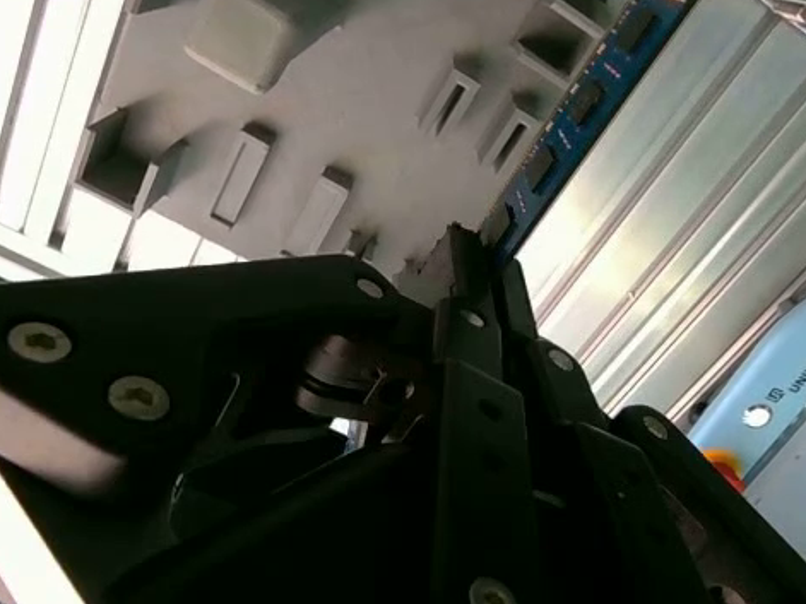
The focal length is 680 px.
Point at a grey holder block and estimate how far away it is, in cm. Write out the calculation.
Pixel: (248, 154)
Endpoints: (220, 221), (260, 126)
Apparent size = √((260 - 220)² + (221 - 126)²) = 103 px
Real size ≈ 5.7 cm
Distance = focal length · real size / apparent size = 680 · 5.7 / 103 = 37.6 cm
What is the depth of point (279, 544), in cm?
6.9
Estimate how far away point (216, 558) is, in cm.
6.5
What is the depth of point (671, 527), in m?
0.091
